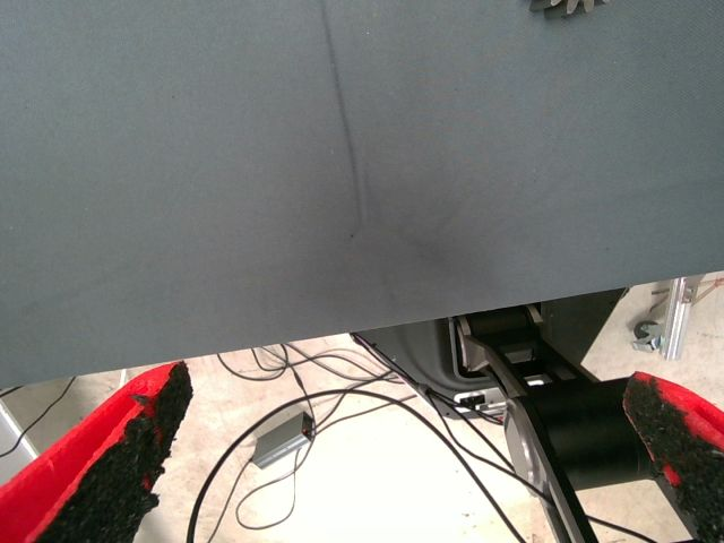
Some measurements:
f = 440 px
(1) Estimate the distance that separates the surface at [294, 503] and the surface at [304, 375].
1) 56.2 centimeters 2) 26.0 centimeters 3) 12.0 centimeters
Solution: 1
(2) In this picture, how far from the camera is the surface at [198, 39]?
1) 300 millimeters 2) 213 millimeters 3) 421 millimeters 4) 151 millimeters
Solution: 2
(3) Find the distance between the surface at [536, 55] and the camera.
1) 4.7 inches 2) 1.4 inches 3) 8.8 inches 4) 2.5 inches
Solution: 3
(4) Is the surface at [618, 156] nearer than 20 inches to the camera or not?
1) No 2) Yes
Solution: 2
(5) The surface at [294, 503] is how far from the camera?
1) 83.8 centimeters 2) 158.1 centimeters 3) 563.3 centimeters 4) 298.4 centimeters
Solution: 2
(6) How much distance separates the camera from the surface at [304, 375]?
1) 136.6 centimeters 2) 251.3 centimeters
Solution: 1
